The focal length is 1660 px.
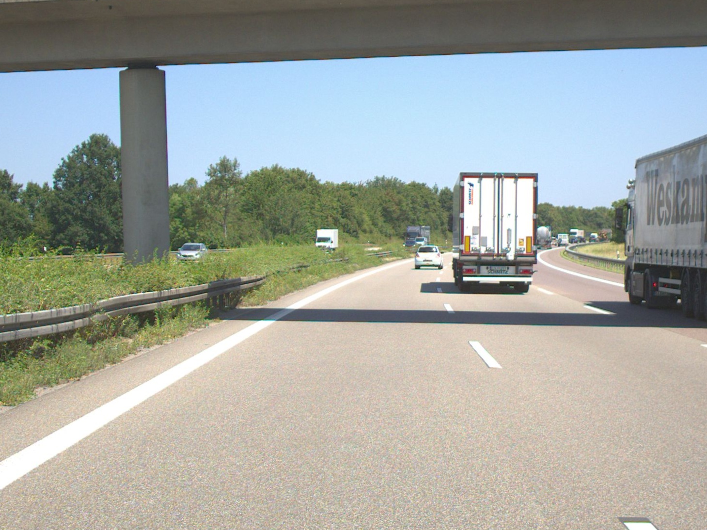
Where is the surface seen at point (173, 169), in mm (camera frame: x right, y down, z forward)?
(-3903, -2062, 36087)

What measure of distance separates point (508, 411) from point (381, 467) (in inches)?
161

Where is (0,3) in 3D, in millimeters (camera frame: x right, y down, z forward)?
(-7112, -5245, 33661)

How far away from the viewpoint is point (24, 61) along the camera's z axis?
35812 millimetres

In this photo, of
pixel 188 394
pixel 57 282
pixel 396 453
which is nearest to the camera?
pixel 396 453

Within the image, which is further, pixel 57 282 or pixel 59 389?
pixel 57 282

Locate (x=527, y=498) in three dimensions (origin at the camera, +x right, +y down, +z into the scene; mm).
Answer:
(1058, 1409, 10054)

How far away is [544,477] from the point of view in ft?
35.4

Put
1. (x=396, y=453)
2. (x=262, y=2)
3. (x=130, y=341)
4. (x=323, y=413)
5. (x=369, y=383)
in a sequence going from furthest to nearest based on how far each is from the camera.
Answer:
(x=262, y=2) → (x=130, y=341) → (x=369, y=383) → (x=323, y=413) → (x=396, y=453)

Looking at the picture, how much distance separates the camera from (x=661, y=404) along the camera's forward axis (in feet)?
53.4

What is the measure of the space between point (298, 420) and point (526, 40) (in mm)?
20599

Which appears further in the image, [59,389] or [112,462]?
[59,389]

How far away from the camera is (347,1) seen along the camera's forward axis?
3386cm

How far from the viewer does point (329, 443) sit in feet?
41.8

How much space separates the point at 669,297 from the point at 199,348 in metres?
20.6

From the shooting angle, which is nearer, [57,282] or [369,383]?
[369,383]

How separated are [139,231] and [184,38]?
4309 millimetres

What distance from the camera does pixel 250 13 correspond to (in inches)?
1375

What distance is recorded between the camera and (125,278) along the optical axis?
999 inches

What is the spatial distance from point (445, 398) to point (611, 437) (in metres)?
3.44

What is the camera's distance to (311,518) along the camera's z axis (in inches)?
367

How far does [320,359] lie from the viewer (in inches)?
877

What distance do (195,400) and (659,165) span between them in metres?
29.9
